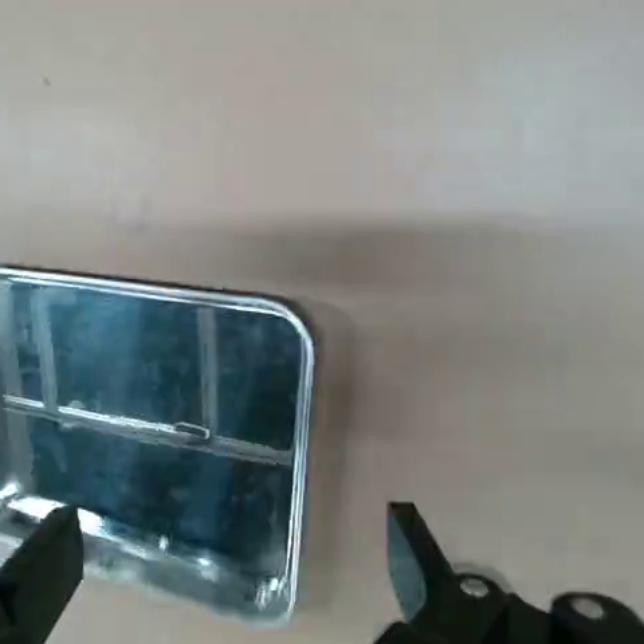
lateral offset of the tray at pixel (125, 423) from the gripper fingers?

0.084 meters left to line up with the tray at pixel (125, 423).

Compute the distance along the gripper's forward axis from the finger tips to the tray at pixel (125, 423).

I'd say 0.179 meters.

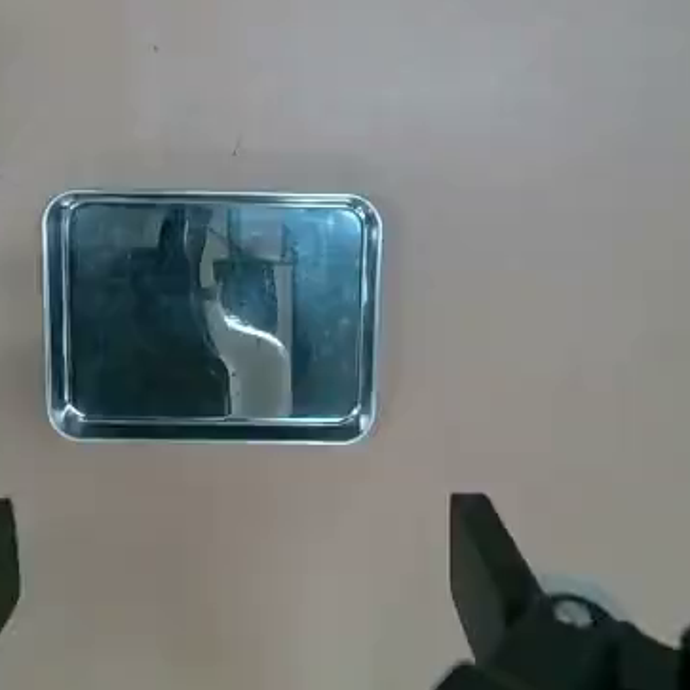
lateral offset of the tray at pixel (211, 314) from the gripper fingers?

0.048 meters left to line up with the tray at pixel (211, 314).

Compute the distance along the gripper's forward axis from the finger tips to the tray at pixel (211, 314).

I'd say 0.435 meters.

